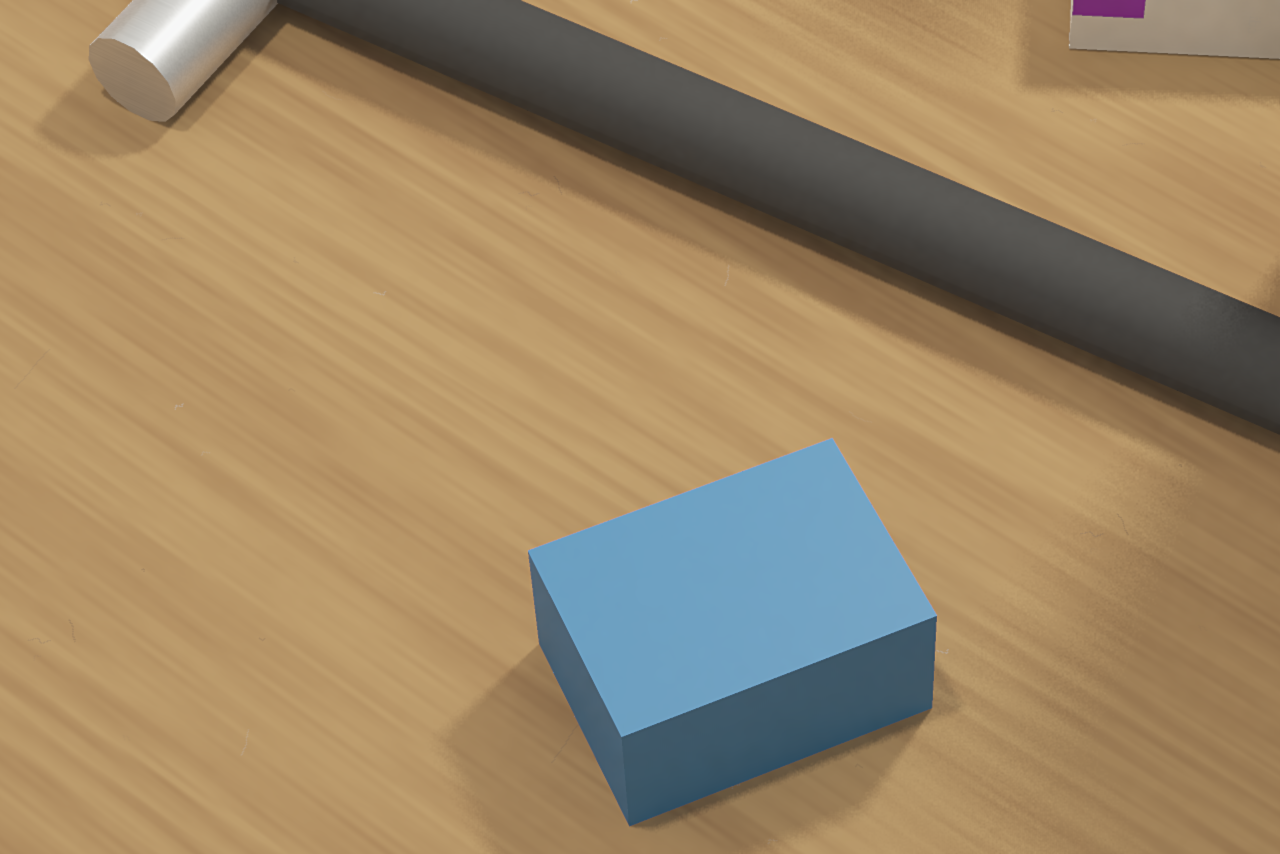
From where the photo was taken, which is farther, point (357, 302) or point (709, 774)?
point (357, 302)

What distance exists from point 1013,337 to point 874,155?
0.054 m

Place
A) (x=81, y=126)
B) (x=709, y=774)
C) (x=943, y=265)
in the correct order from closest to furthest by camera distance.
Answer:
1. (x=709, y=774)
2. (x=943, y=265)
3. (x=81, y=126)

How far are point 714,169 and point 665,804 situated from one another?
168 mm

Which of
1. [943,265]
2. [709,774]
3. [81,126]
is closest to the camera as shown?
[709,774]

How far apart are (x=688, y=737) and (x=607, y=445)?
101 millimetres

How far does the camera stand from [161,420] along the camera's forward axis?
0.772 m

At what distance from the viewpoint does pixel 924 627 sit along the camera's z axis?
2.259 feet

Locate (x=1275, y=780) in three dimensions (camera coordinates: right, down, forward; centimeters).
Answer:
(13.4, 7.5, 70.1)

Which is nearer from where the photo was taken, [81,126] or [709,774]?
[709,774]

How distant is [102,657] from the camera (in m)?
0.732

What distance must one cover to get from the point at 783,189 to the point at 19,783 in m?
0.225

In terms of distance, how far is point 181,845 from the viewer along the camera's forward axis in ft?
2.304

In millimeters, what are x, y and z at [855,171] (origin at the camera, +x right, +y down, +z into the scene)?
(50, -60, 776)

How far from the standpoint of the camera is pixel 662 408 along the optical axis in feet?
2.520

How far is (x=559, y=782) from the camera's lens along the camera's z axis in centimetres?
70.8

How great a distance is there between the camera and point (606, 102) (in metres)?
0.799

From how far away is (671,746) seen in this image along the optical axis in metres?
0.683

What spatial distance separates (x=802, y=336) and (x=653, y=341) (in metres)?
0.035

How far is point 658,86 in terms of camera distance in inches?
31.32

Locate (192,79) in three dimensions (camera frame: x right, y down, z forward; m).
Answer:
(-0.111, -0.086, 0.820)

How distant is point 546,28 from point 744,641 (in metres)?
0.193

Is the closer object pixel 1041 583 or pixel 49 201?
pixel 1041 583
